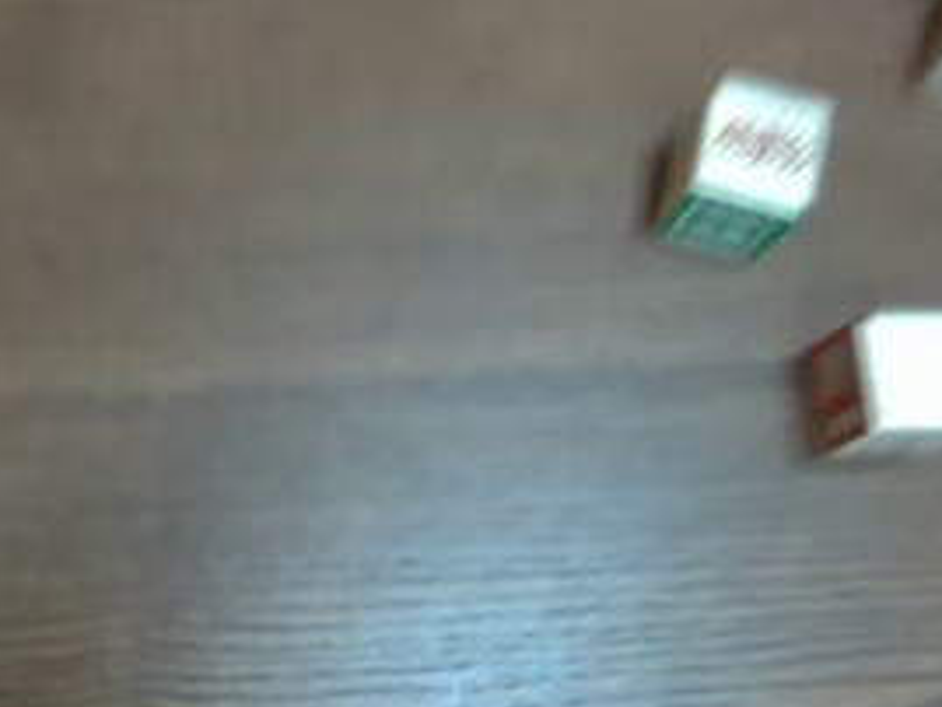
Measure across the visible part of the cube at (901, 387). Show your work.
True size: about 3.7 cm
Opposite edges: (890, 308), (911, 453)
Apparent size = sqrt((911 - 890)^2 + (453 - 308)^2) = 147 px
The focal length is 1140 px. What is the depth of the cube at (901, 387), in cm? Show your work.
Depth = focal length * true size / apparent size = 1140 * 3.7 / 147 = 28.7 cm
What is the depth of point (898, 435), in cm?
27.8
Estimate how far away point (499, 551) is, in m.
0.287
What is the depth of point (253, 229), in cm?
30.0
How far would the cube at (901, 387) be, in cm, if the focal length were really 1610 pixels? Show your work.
Depth = focal length * true size / apparent size = 1610 * 3.7 / 147 = 40.5 cm
